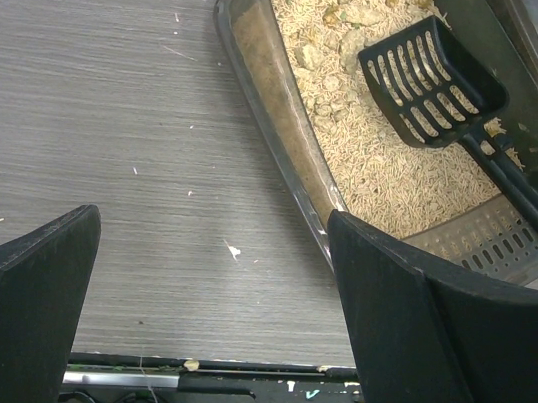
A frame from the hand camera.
Q1. Is the gripper's left side, from the camera's view, the side facing the handle?
A1. No

Q2. For the shortest reach from an image edge to the handle, should the arm enter from the right or left edge?
A2. Right

